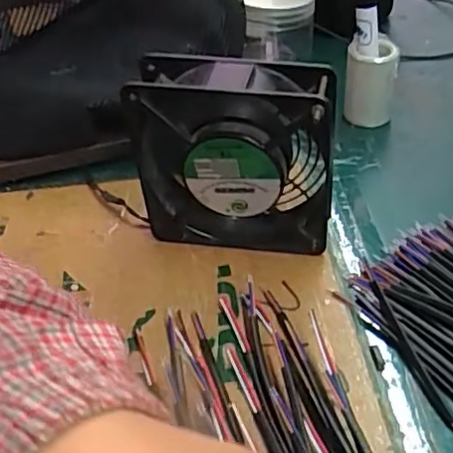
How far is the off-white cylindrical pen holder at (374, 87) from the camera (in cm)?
52.1
